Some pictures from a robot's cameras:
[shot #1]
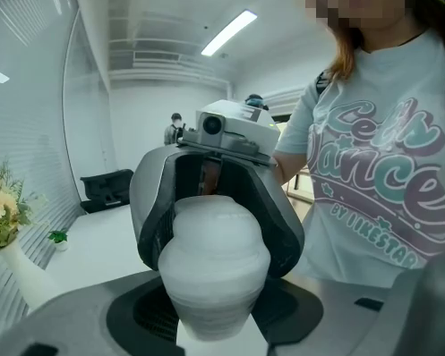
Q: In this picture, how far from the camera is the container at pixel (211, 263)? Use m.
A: 0.05 metres
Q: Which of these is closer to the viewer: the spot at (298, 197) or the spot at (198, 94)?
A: the spot at (298, 197)
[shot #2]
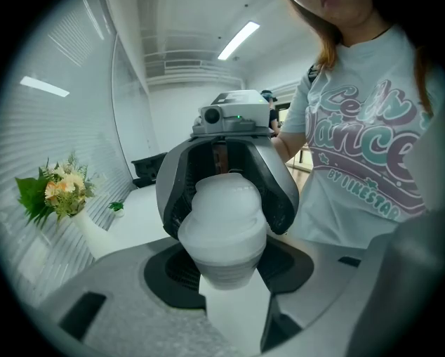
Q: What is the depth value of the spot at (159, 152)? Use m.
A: 2.56 metres
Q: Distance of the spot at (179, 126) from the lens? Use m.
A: 2.68 metres
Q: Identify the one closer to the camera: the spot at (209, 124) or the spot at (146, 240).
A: the spot at (209, 124)
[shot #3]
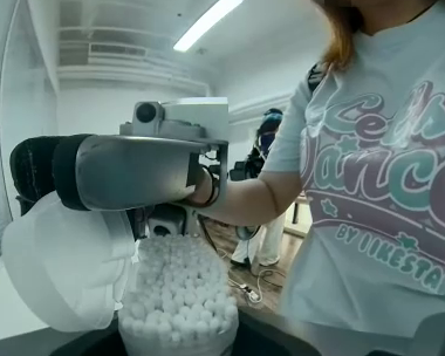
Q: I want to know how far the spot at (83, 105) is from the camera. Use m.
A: 2.36 metres
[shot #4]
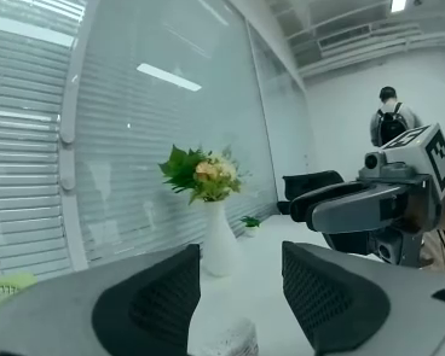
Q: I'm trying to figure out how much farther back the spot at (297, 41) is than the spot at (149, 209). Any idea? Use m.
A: 1.92 metres
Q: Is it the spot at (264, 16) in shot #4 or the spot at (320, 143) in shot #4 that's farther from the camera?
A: the spot at (320, 143) in shot #4
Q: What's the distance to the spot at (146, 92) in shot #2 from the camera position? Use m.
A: 1.80 metres
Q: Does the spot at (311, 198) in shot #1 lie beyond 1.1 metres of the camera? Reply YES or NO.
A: YES
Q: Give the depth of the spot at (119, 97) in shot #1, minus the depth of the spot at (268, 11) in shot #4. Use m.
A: 0.36 metres
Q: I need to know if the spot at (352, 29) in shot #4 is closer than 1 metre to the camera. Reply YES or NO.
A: NO
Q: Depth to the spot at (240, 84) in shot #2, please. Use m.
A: 2.82 metres
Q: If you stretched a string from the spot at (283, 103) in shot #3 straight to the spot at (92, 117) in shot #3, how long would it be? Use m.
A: 3.02 metres
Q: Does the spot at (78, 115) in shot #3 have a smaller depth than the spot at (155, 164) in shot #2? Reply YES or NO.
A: NO
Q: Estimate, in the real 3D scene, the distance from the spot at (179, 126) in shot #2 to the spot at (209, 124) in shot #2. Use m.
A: 3.14 metres
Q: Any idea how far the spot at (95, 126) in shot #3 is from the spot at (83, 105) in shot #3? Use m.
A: 0.42 metres
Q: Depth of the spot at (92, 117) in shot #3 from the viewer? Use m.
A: 2.47 metres
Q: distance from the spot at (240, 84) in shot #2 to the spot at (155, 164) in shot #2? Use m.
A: 3.88 metres
